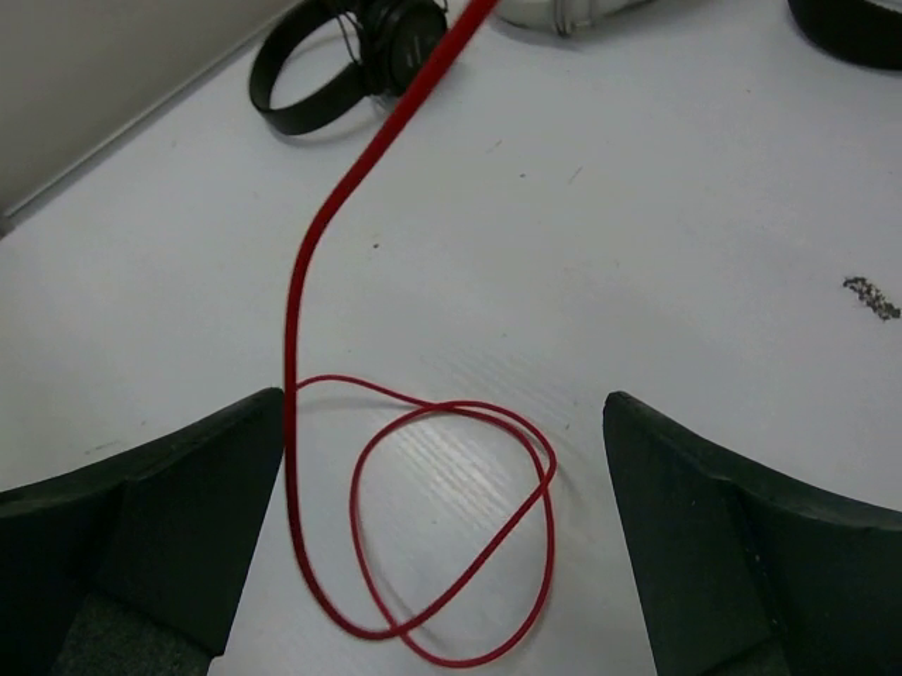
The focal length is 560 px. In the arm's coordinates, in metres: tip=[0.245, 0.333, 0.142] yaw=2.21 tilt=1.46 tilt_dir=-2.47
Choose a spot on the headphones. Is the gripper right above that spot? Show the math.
Headphones: pixel (399, 31)
Going straight down, the gripper lands at: (517, 523)
Offset right in the picture ≈ -0.057 m
Offset up in the picture ≈ 0.321 m
Picture right, in the arm's axes = (cos(yaw), sin(yaw)) = (cos(2.21), sin(2.21)) = (-0.597, 0.803)
Picture up, in the arm's axes = (-sin(yaw), cos(yaw)) = (-0.803, -0.597)
Move = offset right * picture right + offset up * picture up = -0.057 * (-0.597, 0.803) + 0.321 * (-0.803, -0.597) = (-0.224, -0.237) m
Goal = tip + move = (0.245, 0.333) + (-0.224, -0.237) = (0.021, 0.096) m
Length of the move = sqrt((-0.224)^2 + (-0.237)^2) = 0.326 m
Lined up (within 0.02 m)? 0.326 >= 0.02, so no
